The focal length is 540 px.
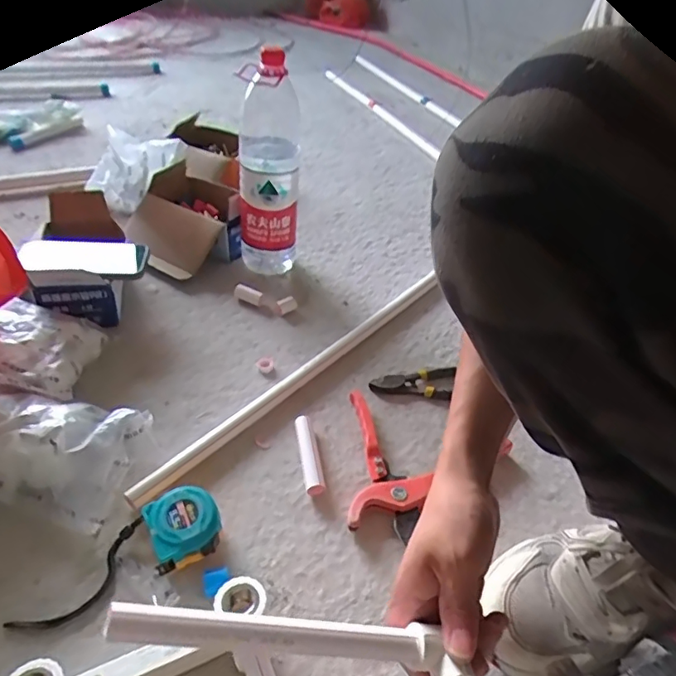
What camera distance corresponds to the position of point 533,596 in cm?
44.8

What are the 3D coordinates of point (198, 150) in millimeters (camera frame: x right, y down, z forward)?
(-271, -364, 1043)

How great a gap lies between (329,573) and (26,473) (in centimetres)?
31.1

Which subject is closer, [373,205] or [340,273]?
[340,273]

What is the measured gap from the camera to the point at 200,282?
82.8 centimetres

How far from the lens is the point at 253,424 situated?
0.622 metres

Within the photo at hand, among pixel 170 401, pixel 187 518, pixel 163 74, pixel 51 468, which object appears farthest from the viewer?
pixel 163 74

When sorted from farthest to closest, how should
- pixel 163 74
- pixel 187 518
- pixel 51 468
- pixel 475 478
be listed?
pixel 163 74 → pixel 51 468 → pixel 187 518 → pixel 475 478

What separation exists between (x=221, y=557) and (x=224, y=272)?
1.594 feet

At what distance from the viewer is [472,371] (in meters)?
0.458

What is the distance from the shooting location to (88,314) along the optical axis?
28.10 inches

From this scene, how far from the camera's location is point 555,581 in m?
0.455

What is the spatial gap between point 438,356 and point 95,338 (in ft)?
1.480

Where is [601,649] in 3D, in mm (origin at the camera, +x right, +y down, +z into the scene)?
(205, 242, 418)

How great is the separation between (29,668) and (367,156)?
46.44 inches

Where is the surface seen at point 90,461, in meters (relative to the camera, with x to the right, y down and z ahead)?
(-0.255, 0.127, 0.555)

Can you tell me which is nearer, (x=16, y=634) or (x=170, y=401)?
(x=16, y=634)

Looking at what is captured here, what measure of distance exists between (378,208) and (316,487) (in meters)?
0.684

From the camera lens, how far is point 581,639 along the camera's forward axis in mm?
421

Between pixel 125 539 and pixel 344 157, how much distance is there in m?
1.027

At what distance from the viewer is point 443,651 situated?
369 mm

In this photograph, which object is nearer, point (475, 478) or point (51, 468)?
point (475, 478)

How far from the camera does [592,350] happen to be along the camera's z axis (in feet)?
0.746
